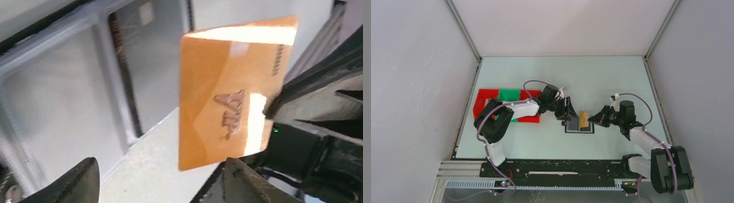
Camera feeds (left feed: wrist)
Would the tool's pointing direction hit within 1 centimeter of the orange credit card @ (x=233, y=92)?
No
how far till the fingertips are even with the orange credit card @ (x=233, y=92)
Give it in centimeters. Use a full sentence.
Measured along the approach axis, the fingertips are short of the orange credit card @ (x=233, y=92) by 3.6 centimeters.
